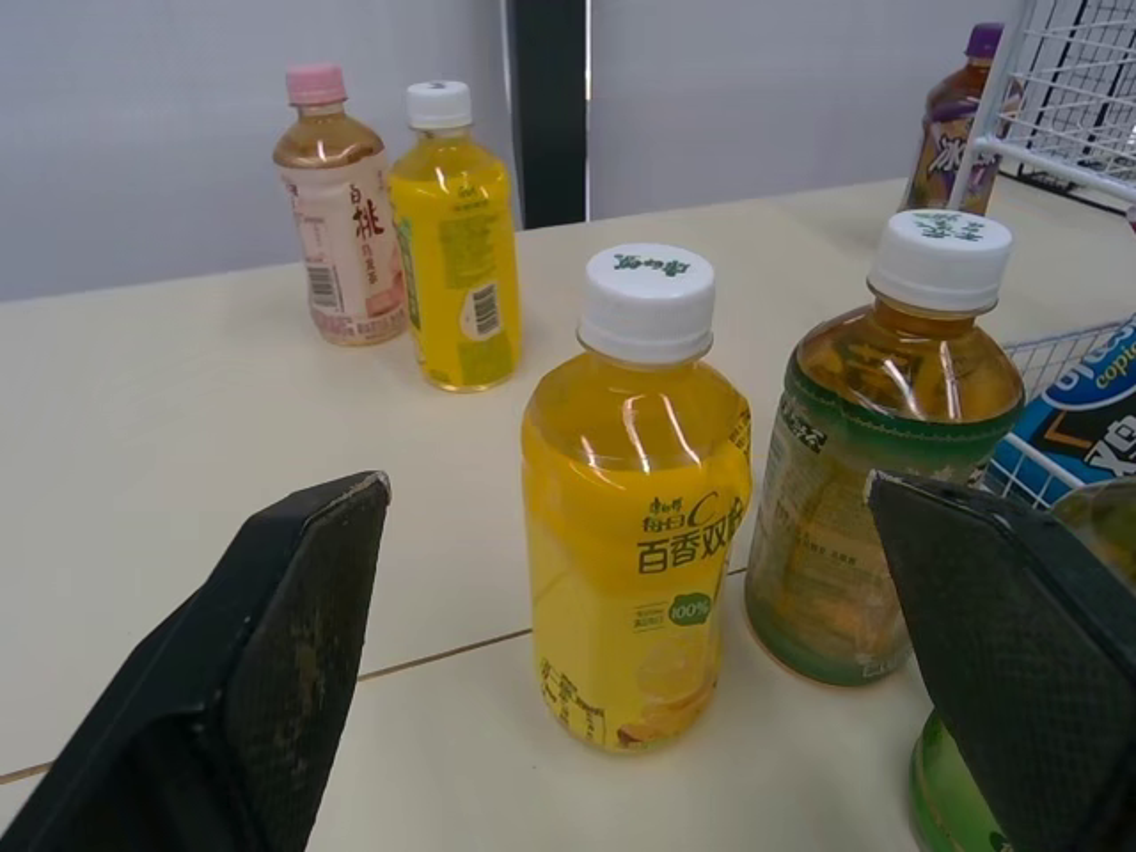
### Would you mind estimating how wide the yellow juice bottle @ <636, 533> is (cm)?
approx. 5.8 cm

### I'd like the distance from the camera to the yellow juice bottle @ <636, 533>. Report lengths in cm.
approx. 16.7 cm

